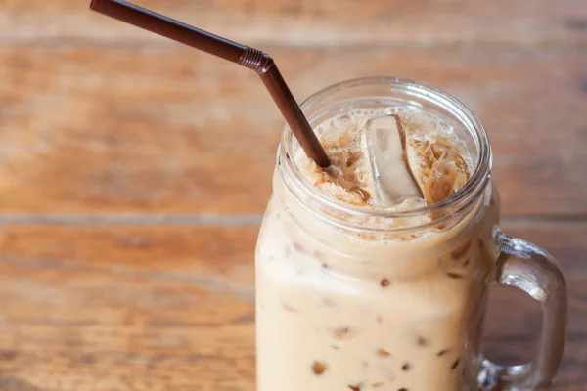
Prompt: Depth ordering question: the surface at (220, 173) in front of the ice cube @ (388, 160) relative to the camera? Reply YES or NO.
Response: NO

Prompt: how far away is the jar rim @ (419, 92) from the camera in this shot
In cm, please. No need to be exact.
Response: 47

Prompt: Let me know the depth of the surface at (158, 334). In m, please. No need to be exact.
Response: 0.55

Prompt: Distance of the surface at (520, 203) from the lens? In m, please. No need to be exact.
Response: 0.59

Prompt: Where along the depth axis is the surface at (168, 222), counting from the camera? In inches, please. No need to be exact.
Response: 23

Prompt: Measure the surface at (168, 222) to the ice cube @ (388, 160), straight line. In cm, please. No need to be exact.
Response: 17

